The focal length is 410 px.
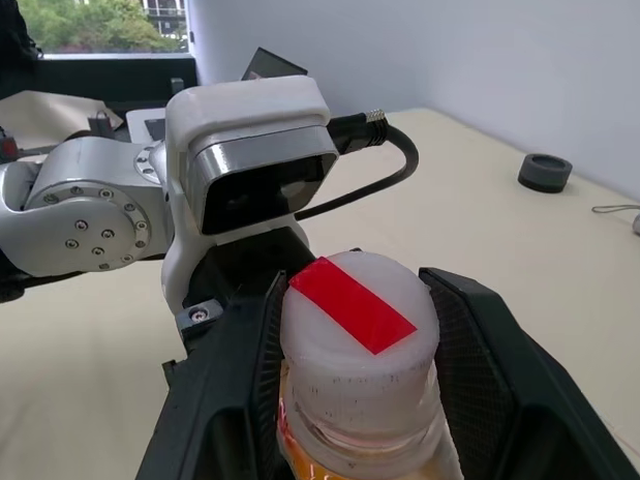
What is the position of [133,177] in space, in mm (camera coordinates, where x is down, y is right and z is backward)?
(-29, -88, -191)

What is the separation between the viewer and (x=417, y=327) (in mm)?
81

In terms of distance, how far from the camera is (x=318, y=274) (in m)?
0.092

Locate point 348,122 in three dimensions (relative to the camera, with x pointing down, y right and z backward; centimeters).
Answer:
(-4.3, 1.1, -15.2)

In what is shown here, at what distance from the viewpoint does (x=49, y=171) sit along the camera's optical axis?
0.611 ft

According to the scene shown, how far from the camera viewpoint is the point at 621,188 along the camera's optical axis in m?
0.581

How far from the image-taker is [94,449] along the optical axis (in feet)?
0.794

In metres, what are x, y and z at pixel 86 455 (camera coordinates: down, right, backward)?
(0.130, -0.140, -0.238)

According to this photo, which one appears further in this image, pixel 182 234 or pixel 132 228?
pixel 132 228

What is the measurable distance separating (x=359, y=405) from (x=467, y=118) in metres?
0.796

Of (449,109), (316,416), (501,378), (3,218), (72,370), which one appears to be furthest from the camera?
(449,109)

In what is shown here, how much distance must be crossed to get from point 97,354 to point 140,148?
17.5 centimetres

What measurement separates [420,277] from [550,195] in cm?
56.2

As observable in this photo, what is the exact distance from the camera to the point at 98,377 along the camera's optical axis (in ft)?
0.928

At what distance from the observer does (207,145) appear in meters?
0.107

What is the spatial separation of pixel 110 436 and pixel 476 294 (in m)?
0.261

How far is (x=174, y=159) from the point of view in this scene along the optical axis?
0.121m

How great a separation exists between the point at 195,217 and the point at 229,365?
0.077 meters

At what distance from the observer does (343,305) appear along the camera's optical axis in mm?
85

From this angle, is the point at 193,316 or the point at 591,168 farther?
the point at 591,168

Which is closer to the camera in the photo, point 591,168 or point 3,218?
point 3,218

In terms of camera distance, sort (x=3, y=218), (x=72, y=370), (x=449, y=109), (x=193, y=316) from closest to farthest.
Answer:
(x=193, y=316) < (x=3, y=218) < (x=72, y=370) < (x=449, y=109)

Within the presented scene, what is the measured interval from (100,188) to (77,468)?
0.170 meters
